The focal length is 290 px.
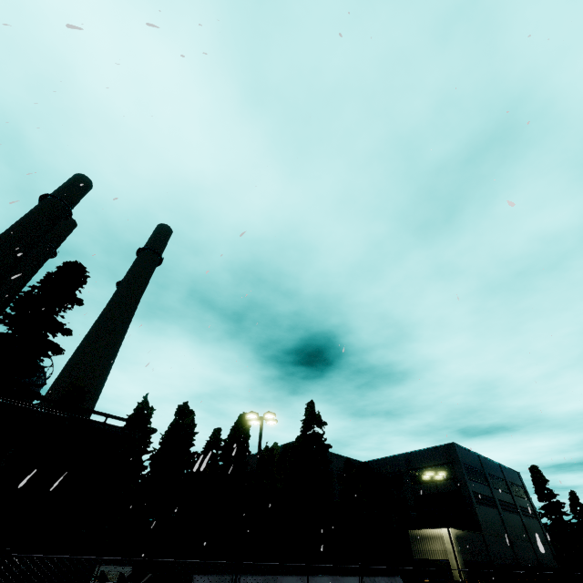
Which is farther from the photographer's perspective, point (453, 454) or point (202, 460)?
point (202, 460)

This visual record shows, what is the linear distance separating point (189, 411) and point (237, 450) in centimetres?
832

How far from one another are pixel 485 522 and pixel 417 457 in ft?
32.8

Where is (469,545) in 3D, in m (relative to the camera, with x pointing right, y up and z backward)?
(19.57, -27.88, -32.03)

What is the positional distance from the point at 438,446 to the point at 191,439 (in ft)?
114

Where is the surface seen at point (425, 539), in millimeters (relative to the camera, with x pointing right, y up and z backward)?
(14779, -27303, -32062)

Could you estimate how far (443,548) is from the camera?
1204 inches

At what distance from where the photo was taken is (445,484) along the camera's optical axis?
131ft

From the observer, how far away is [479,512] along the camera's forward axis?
121 ft

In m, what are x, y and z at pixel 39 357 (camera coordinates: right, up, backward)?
(-15.93, -4.18, -18.44)

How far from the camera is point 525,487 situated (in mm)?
51156

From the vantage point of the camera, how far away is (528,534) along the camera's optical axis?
4278 centimetres

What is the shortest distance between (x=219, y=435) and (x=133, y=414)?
45.7ft

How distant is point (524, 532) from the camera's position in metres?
42.6

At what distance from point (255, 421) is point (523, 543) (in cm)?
4721

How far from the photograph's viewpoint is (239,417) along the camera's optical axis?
119 feet

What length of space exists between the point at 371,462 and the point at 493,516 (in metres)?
17.1

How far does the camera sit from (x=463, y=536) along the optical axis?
105ft

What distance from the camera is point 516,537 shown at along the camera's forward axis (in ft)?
132
